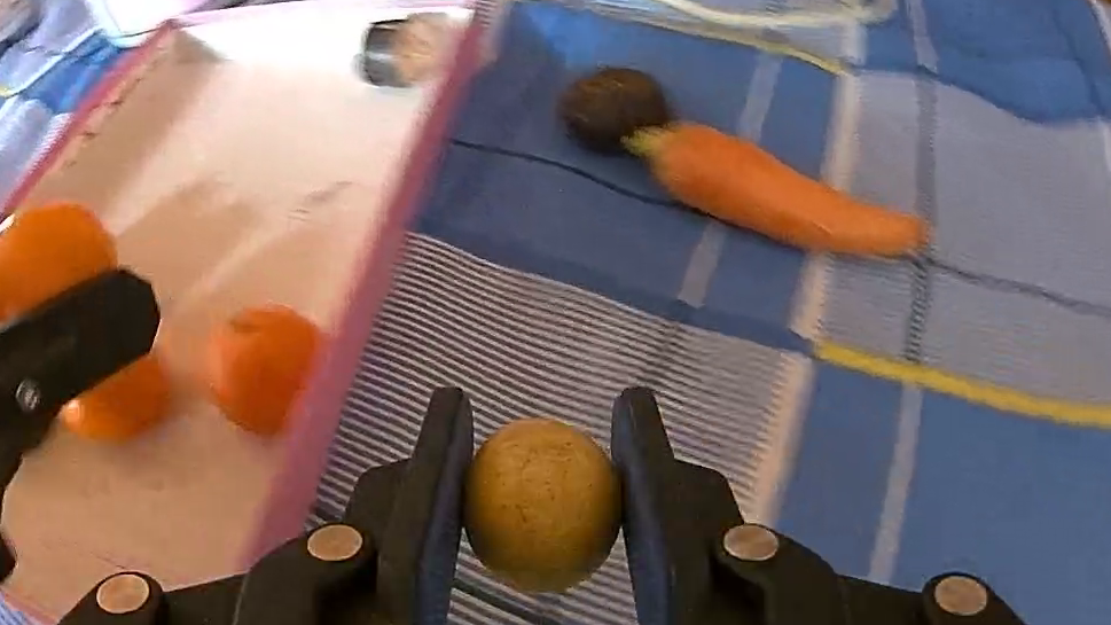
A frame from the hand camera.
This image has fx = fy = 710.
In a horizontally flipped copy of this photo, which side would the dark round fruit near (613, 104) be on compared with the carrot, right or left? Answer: right
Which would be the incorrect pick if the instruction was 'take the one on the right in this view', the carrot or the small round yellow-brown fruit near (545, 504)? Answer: the small round yellow-brown fruit
